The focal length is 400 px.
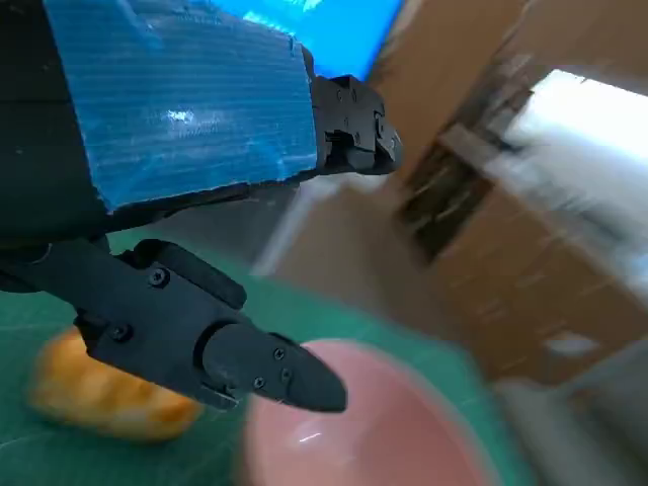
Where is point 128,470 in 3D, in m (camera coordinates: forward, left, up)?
(0.271, 0.134, -0.155)

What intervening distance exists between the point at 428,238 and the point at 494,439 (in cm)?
234.1

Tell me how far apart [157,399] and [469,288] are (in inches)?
89.03

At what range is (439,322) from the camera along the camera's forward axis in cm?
234.5

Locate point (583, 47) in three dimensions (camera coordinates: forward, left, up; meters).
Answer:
(2.362, -1.568, 1.193)

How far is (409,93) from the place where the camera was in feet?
10.709

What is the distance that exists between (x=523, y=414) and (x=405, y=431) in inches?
49.92

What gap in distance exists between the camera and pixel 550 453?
124.6 centimetres

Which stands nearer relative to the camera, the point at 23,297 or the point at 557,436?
the point at 23,297

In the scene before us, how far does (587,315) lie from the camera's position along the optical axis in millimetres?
1702

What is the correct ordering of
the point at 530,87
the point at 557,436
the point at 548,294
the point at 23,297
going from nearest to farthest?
the point at 23,297 < the point at 557,436 < the point at 548,294 < the point at 530,87

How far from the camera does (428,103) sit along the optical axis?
3274 mm

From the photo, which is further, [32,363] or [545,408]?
[545,408]

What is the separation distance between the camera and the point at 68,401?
0.819ft

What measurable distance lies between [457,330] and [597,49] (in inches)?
71.62

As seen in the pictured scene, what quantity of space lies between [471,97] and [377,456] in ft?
11.083

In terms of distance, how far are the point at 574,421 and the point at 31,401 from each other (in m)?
1.663

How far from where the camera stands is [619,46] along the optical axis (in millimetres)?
2164

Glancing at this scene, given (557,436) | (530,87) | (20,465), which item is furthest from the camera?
(530,87)

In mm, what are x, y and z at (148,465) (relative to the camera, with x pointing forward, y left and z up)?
(281, 124, -157)

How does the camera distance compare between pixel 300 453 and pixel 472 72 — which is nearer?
pixel 300 453

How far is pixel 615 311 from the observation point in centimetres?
162.4

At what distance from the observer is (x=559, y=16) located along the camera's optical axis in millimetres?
2599
